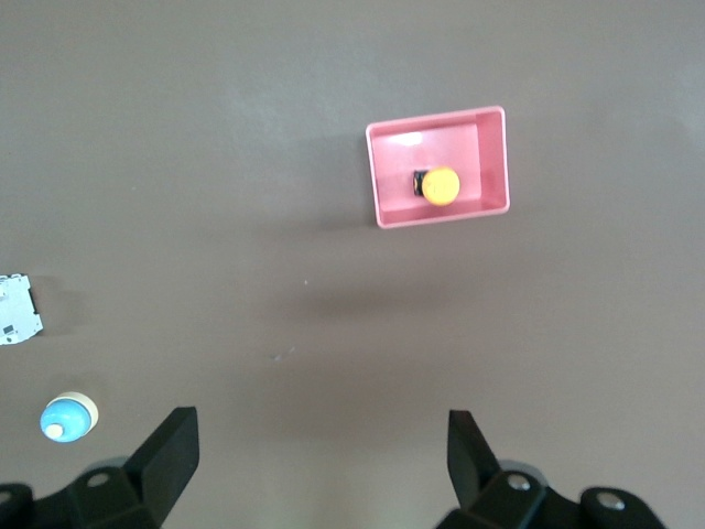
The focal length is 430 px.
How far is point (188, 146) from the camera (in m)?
0.502
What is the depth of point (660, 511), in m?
0.644
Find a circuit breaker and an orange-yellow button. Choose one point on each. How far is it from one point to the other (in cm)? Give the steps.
Circuit breaker: at (19, 310), depth ≈ 51.0 cm
Orange-yellow button: at (441, 185), depth ≈ 44.2 cm
Difference across the image ≈ 51.4 cm
Depth difference = 51.0 - 44.2 = 6.8 cm
Distance = √(difference across the image² + depth difference²) = √(51.4² + 6.8²) = 51.8 cm
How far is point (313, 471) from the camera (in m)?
0.612
